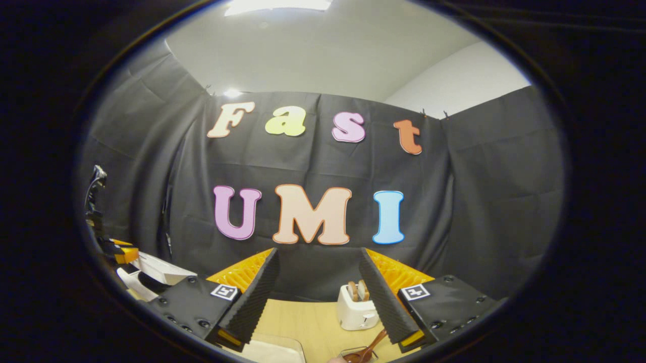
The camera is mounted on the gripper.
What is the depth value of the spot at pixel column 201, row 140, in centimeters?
around 72.8 centimeters
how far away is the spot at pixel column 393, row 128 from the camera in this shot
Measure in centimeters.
around 93.3 centimeters
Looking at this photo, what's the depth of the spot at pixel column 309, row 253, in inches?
around 30.1 inches
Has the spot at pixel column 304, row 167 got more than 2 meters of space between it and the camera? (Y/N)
N
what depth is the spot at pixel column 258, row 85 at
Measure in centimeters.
around 181.3 centimeters
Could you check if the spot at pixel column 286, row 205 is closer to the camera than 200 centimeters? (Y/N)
Y
